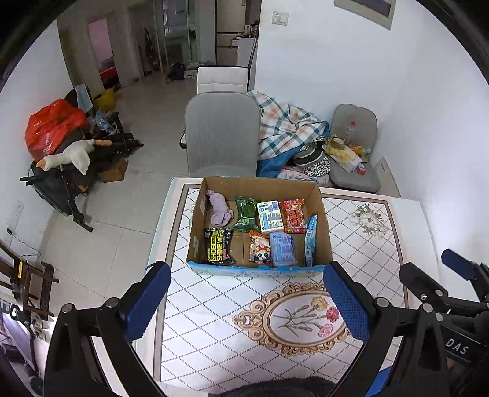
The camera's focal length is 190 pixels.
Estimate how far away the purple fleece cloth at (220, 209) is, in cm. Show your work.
Real span ≈ 9.8 cm
Opposite edges: (217, 193), (224, 226)
Span in pixels = √((224 - 217)² + (226 - 193)²) = 34 px
Distance = focal length × real span / span in pixels = 190 × 9.8 / 34 = 54.8 cm
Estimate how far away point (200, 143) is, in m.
0.913
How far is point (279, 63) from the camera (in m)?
0.864
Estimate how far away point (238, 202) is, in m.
0.549
